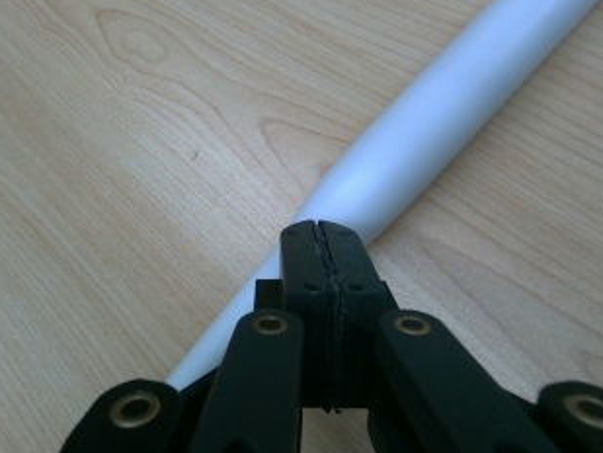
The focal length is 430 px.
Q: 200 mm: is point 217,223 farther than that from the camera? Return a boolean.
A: false
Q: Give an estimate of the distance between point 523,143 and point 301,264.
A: 95 mm
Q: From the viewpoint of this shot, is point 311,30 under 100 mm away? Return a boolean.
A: false
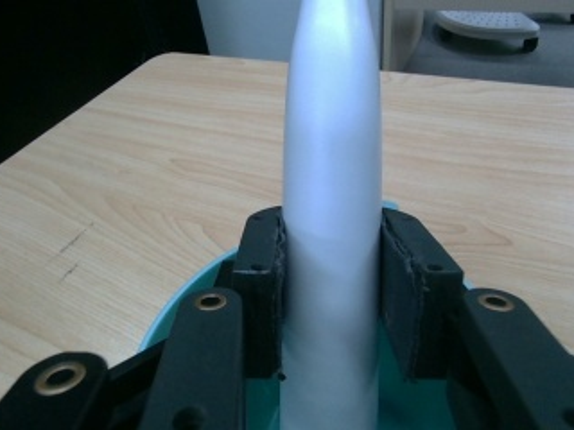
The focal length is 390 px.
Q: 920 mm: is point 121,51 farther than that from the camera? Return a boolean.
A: true
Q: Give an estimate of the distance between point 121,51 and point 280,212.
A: 1279 mm
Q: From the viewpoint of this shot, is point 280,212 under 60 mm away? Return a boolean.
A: false
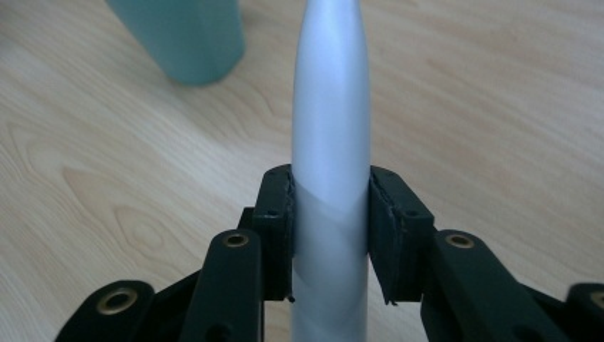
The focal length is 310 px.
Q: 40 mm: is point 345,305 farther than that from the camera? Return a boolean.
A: true
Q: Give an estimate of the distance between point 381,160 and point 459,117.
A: 68 mm
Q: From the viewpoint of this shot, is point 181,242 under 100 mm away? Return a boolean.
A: false
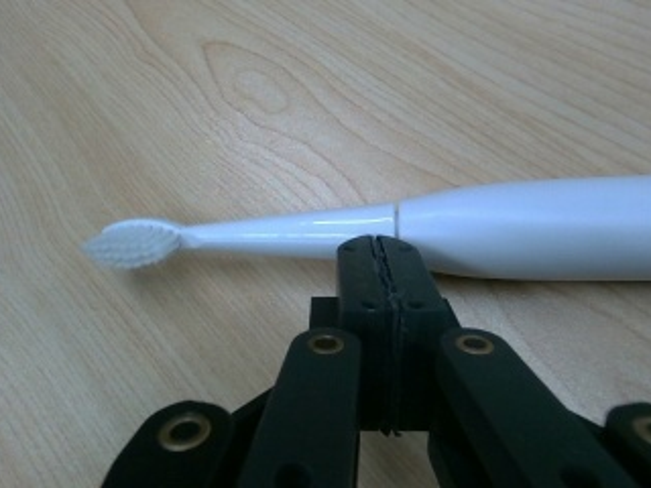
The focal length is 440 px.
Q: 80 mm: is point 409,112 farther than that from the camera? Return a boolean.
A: true
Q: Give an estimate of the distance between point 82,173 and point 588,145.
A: 161 mm
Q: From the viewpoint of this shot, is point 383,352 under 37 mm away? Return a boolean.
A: false
